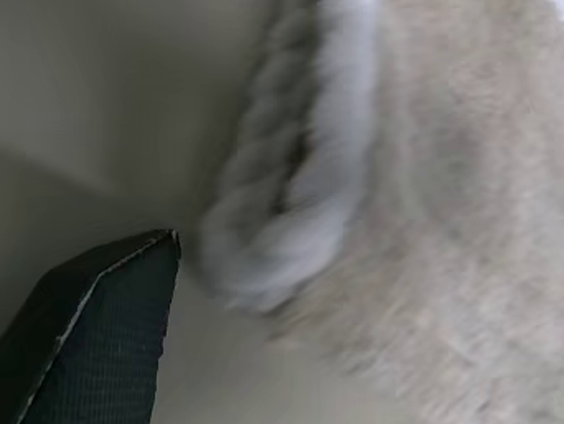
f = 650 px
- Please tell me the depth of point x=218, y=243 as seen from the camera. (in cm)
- 10 centimeters from the camera.
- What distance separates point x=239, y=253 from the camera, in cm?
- 10 centimeters from the camera.
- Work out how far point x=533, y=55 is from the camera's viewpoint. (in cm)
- Close to 15 centimeters.
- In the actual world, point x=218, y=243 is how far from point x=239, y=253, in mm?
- About 4 millimeters, straight-line.
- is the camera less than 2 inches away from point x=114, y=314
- No
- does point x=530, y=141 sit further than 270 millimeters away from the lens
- No
